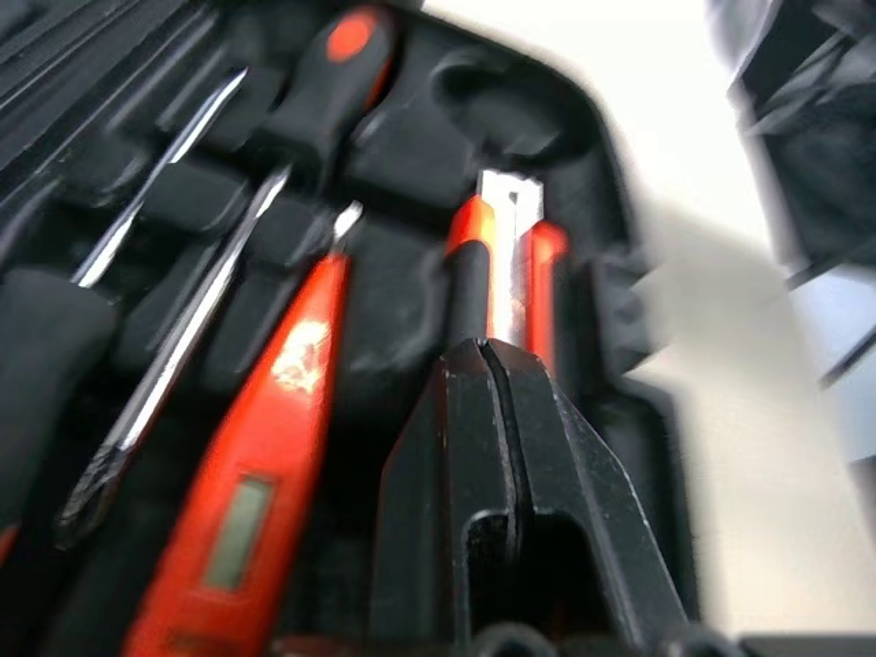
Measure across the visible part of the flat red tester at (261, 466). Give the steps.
Actual size ≈ 1.8 cm
Endpoints: (210, 445), (315, 489)
Apparent size = √((315 − 210)² + (489 − 445)²) = 114 px
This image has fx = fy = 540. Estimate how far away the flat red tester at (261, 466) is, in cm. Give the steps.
Depth = focal length × actual size ÷ apparent size = 540 × 1.8 ÷ 114 = 8.5 cm
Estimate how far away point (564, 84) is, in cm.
17.4
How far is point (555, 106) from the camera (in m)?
0.174
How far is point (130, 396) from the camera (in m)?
0.093
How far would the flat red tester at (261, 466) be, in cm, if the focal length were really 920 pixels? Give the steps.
Depth = focal length × actual size ÷ apparent size = 920 × 1.8 ÷ 114 = 14.5 cm
